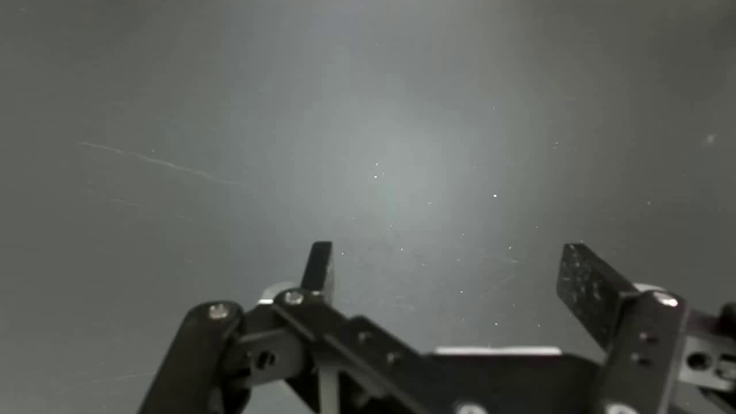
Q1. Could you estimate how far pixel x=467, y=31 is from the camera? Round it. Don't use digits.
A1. Thirty-seven centimetres.

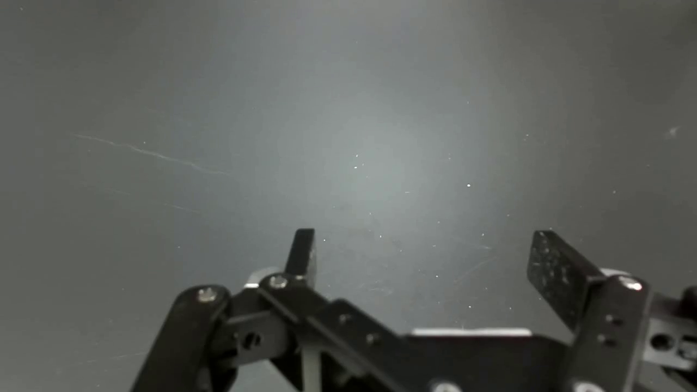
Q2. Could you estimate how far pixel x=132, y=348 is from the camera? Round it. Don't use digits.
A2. Fifty centimetres.

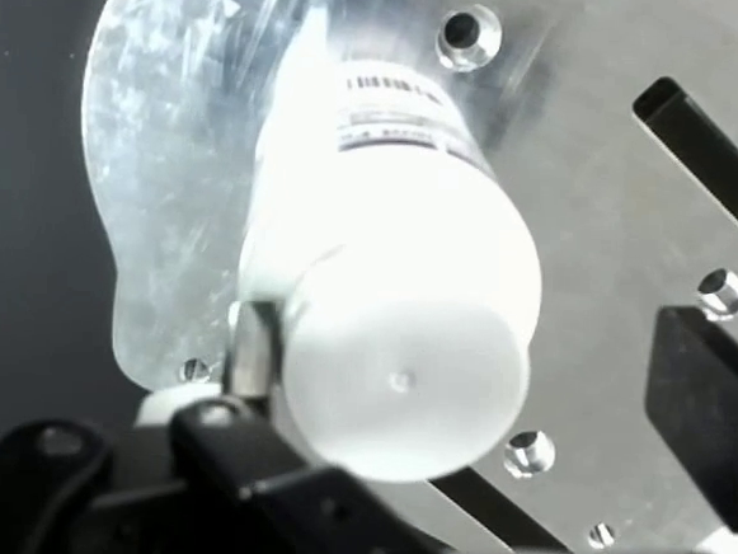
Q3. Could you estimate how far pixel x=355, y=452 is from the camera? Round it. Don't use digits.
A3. Fifteen centimetres.

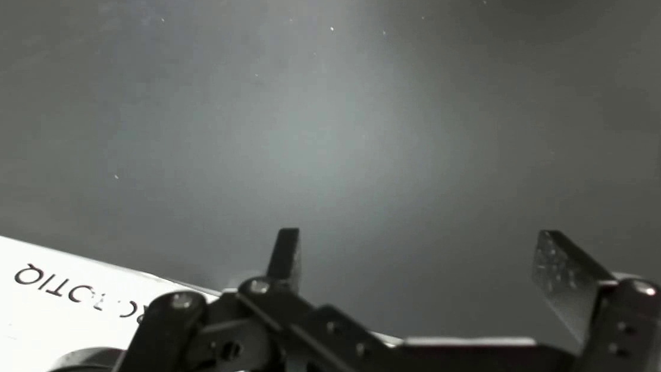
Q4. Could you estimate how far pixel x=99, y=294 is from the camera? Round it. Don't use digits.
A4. Fifty-two centimetres.

